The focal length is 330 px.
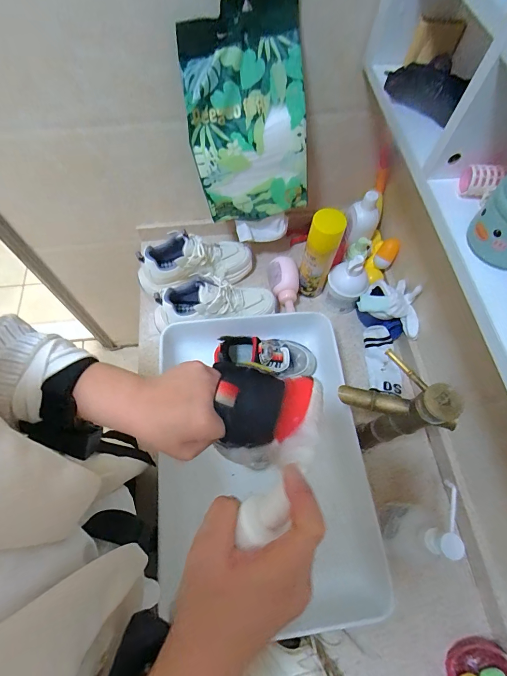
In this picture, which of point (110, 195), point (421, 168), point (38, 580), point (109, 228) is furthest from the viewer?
point (109, 228)

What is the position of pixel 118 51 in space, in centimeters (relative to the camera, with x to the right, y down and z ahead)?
(-20.6, -43.7, 50.5)

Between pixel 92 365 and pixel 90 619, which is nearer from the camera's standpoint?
pixel 90 619

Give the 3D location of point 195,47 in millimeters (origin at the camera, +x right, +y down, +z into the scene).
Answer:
(-84, -420, 479)

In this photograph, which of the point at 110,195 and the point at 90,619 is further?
the point at 110,195

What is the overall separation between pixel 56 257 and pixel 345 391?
839 millimetres

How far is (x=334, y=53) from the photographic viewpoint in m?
0.54

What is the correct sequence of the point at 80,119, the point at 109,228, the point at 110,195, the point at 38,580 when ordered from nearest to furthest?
1. the point at 38,580
2. the point at 80,119
3. the point at 110,195
4. the point at 109,228

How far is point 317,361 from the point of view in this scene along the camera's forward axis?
0.66m

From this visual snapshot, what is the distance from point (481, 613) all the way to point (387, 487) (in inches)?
8.49

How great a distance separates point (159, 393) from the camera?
292mm

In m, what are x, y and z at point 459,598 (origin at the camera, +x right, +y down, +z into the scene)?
(0.338, 0.428, 0.544)

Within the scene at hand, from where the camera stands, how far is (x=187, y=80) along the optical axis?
0.50 metres

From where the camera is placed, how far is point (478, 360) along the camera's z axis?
2.051 feet

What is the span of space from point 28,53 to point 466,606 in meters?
1.10

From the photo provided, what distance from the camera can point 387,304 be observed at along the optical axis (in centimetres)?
66.1

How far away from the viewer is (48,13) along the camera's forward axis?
45.5 cm

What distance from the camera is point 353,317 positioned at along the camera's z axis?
2.473ft

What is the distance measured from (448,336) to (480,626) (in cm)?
47.8

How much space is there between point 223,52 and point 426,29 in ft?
0.93

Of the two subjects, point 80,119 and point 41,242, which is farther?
point 41,242

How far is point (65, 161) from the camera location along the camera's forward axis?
642 millimetres

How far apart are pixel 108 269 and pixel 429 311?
834 millimetres
